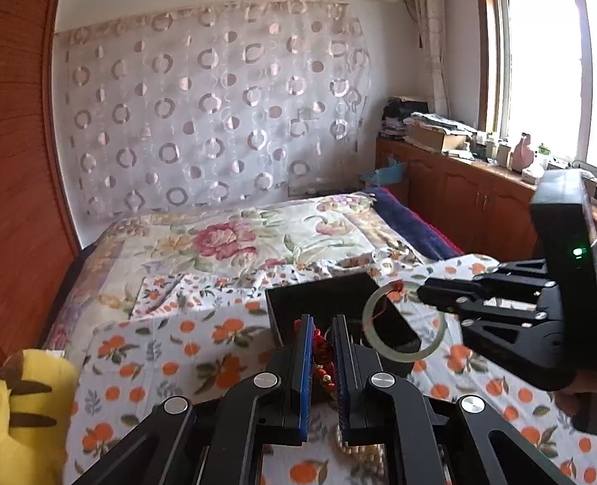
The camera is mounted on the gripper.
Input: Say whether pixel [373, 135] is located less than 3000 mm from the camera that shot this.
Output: yes
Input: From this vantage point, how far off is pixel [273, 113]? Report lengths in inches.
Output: 76.1
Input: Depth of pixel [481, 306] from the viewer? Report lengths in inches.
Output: 6.6
